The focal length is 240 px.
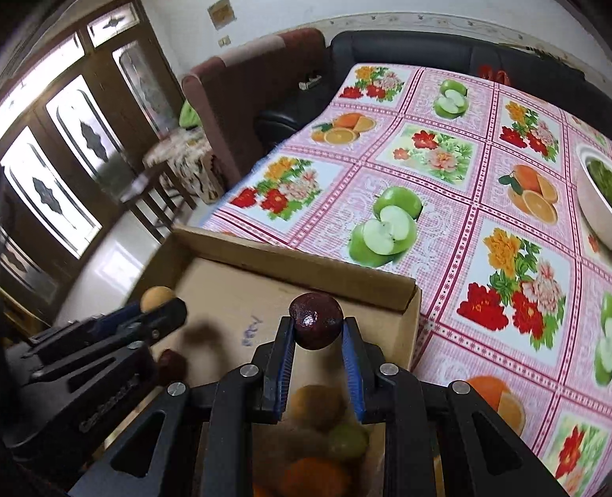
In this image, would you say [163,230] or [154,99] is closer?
[163,230]

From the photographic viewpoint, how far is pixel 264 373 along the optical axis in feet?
0.239

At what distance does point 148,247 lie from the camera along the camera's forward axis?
172.7 cm

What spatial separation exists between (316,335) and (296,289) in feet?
0.219

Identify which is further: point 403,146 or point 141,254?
point 141,254

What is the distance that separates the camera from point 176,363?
0.471 ft

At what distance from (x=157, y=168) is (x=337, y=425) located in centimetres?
176.3

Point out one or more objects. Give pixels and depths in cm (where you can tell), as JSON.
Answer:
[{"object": "fruit-and-flower print cloth", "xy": [428, 180], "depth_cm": 20.6}, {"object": "brown fruit", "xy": [316, 404], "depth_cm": 10.6}, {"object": "box", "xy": [310, 266], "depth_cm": 14.7}, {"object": "orange fruit", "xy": [310, 479]}, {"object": "green fruit", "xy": [347, 440], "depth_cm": 9.4}, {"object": "dark maroon round fruit", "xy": [317, 320], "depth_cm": 10.9}]

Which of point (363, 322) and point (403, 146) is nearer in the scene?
point (363, 322)

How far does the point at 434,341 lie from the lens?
13.0cm

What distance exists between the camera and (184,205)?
177.2cm

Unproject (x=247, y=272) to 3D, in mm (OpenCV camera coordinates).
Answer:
(-47, 19, 190)

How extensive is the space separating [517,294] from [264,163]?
29.9 centimetres

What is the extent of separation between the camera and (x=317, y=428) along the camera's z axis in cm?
11.2

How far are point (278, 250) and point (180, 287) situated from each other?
4.43 inches

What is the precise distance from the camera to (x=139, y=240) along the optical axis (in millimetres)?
1836

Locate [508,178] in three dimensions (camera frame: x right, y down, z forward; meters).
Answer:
(0.212, -0.079, 0.183)

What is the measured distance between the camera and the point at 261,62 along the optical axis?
97.3 centimetres
